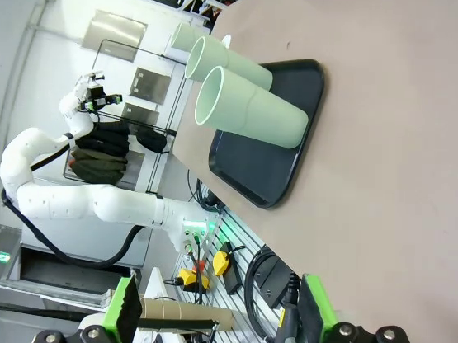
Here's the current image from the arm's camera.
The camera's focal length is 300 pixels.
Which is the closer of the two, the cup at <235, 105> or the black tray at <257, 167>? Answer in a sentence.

When the cup at <235, 105> and the black tray at <257, 167> are compared by distance to the camera, the closer is the cup.

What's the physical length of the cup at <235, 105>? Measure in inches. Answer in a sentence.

In real life, the cup at <235, 105> is about 6.7 in long.

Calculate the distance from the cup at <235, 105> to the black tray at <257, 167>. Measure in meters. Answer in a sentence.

The actual distance between the cup at <235, 105> and the black tray at <257, 167> is close to 0.193 m.

